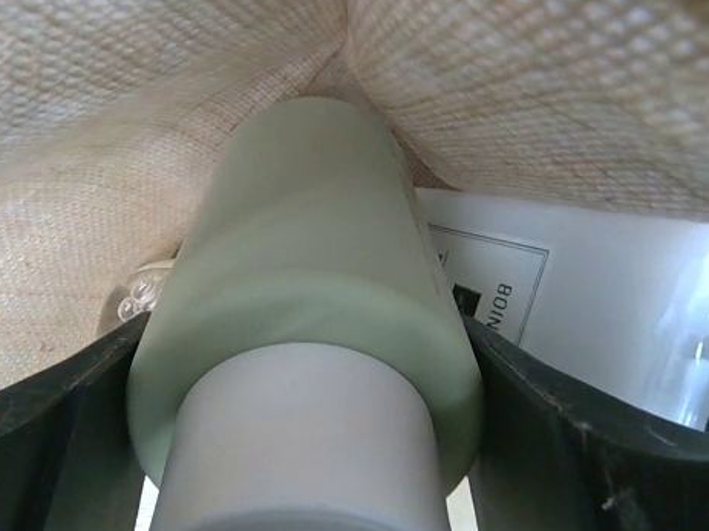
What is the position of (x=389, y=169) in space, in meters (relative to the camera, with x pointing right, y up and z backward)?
(0.008, 0.023, -0.147)

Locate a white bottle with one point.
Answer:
(597,297)

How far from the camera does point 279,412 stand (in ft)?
0.278

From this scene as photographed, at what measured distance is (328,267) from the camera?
9.9 centimetres

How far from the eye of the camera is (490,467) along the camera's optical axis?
0.378 ft

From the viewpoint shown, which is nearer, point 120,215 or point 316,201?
point 316,201

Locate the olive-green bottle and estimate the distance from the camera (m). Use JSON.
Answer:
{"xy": [308, 325], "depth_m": 0.096}

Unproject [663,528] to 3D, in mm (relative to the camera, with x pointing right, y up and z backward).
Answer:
(29, -25, -59)

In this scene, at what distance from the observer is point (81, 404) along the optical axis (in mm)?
95

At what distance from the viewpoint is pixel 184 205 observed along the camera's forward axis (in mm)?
227

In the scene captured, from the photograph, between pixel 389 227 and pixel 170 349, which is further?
pixel 389 227

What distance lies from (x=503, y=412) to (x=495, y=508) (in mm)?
20

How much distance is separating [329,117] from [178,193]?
0.282ft

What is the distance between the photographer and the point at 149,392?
100 millimetres

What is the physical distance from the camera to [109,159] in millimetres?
189

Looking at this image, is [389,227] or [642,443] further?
[389,227]

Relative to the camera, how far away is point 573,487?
7.8 cm

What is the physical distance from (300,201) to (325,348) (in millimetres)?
35

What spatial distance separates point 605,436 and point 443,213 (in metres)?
0.113
